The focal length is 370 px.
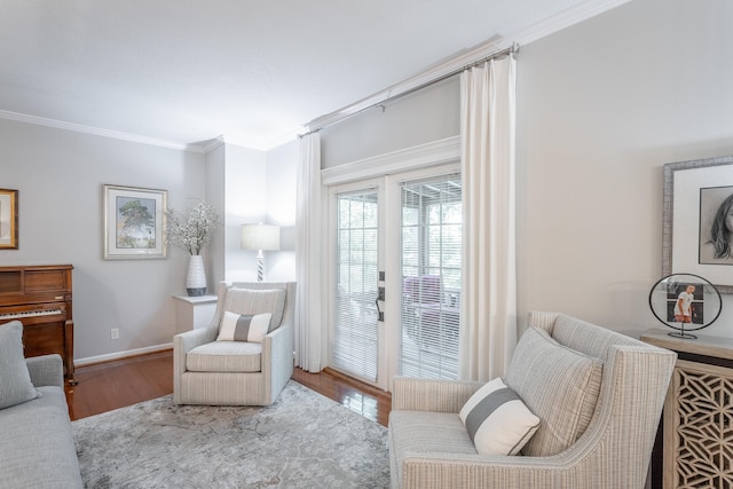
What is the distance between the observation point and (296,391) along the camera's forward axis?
10.7 feet

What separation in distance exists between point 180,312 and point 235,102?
2651 millimetres

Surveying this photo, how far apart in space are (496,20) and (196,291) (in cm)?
399

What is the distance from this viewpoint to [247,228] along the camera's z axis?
13.3ft

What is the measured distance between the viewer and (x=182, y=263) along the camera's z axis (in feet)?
15.4

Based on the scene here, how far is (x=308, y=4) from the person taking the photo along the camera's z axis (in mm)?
2014

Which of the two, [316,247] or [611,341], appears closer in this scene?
[611,341]

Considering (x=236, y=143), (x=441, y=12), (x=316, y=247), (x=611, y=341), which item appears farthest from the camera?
(x=236, y=143)

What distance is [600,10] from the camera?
2020mm

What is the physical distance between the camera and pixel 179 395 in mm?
2900

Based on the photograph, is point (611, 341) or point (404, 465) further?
point (611, 341)

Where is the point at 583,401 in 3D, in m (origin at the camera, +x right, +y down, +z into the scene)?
(0.79, 0.57, 1.34)

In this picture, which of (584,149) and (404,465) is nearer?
(404,465)

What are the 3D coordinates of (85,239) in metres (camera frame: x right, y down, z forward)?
(-3.05, -0.05, 4.02)

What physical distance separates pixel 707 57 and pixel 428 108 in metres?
1.61

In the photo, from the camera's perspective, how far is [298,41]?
7.79ft

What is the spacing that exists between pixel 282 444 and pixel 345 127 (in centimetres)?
273

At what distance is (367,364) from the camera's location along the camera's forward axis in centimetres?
350

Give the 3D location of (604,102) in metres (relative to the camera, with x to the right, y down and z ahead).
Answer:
(1.30, -0.78, 2.03)

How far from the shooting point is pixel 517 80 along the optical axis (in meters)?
2.37

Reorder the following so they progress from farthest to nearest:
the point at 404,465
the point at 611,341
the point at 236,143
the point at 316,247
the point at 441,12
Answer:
the point at 236,143
the point at 316,247
the point at 441,12
the point at 611,341
the point at 404,465

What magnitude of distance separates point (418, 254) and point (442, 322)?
1.88ft

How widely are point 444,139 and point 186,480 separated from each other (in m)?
2.69
